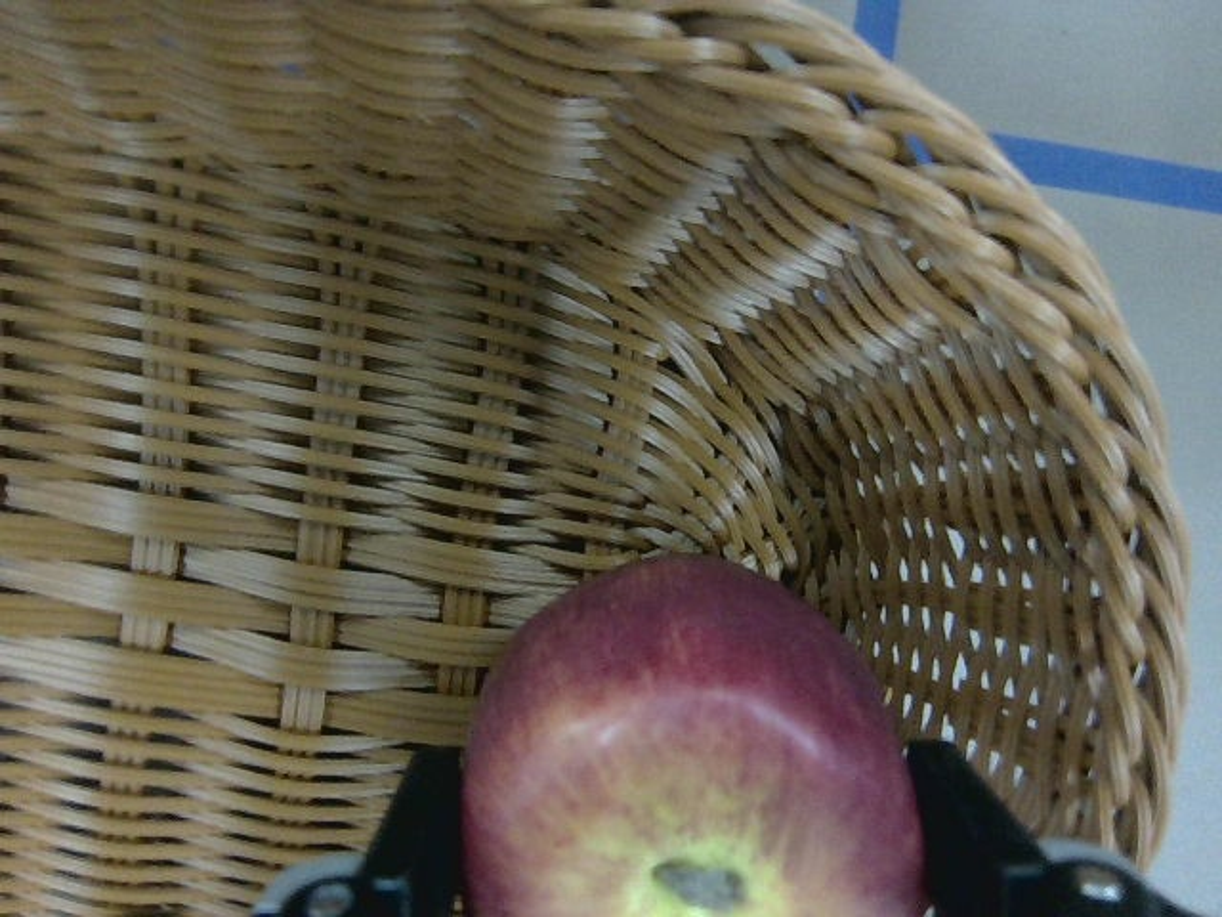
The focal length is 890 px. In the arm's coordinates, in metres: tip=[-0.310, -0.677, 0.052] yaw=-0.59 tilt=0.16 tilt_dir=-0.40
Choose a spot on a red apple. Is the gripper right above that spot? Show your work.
Red apple: at (686, 726)
Where the gripper would land: (680, 778)
Error right in the picture ≈ -0.006 m
Error up in the picture ≈ 0.023 m
Picture right, in the arm's axes = (cos(yaw), sin(yaw)) = (cos(-0.59), sin(-0.59)) = (0.831, -0.556)
Picture up, in the arm's axes = (-sin(yaw), cos(yaw)) = (0.556, 0.831)
Move = error right × picture right + error up × picture up = -0.006 × (0.831, -0.556) + 0.023 × (0.556, 0.831) = (0.008, 0.022) m
Target = tip + move = (-0.310, -0.677) + (0.008, 0.022) = (-0.302, -0.655) m
Distance to move = √(0.008² + 0.022²) = 0.023 m
Lined up (within 0.02 m)? 0.023 ≥ 0.02, so no
